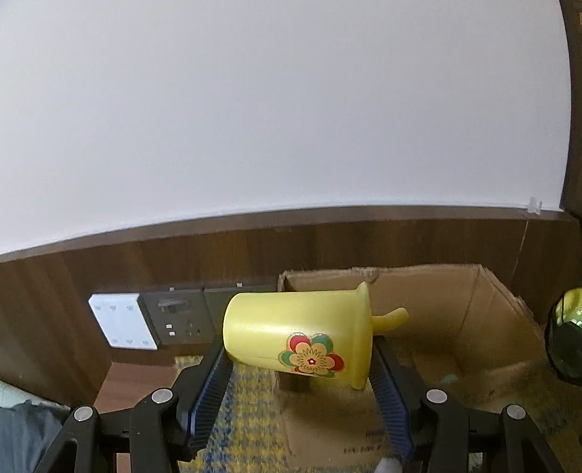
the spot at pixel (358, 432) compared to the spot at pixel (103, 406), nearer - the spot at pixel (358, 432)
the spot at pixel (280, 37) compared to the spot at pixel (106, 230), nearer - the spot at pixel (280, 37)
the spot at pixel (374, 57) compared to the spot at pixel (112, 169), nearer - the spot at pixel (374, 57)
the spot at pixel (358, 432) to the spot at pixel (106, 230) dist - 0.369 m
